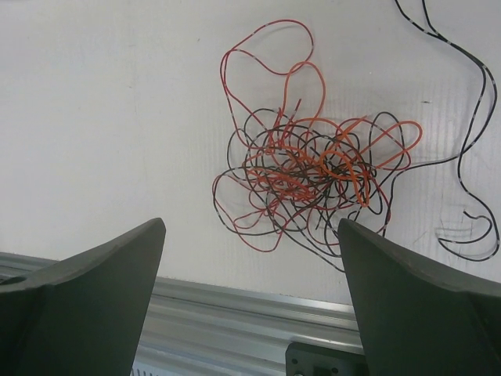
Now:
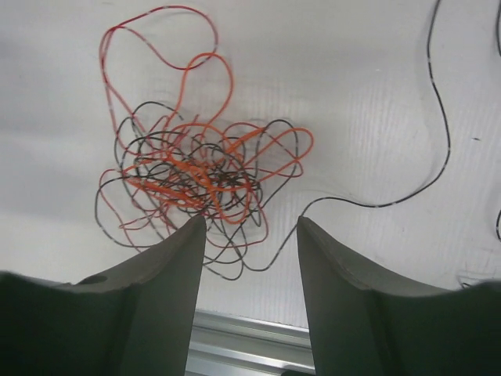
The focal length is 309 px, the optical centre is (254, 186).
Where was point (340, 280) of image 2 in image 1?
on the gripper
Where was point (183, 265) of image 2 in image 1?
on the gripper
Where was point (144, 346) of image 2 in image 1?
on the gripper
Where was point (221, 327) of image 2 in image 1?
[233, 300]
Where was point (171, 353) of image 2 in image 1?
on the gripper
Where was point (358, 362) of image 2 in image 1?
on the gripper
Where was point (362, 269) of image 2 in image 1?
on the gripper
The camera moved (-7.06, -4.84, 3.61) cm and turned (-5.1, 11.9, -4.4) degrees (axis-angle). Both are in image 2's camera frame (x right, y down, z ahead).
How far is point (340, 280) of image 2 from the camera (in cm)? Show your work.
Match in image 1: it moves with the camera, so can't triangulate
Estimated depth ≈ 7.7 cm
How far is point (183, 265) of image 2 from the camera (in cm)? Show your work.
Match in image 1: it moves with the camera, so can't triangulate
Estimated depth ≈ 9.6 cm
